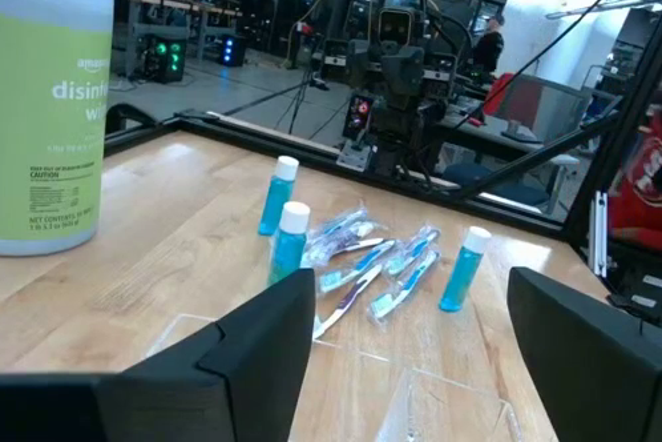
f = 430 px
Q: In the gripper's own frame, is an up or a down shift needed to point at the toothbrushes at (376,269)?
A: down
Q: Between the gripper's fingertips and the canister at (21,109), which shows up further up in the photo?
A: the canister at (21,109)
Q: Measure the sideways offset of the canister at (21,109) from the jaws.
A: left: 25.8 cm
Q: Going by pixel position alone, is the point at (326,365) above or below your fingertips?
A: below
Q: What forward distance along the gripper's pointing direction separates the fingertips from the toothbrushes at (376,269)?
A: 33.6 cm
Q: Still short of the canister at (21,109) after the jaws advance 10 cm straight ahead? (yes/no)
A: yes
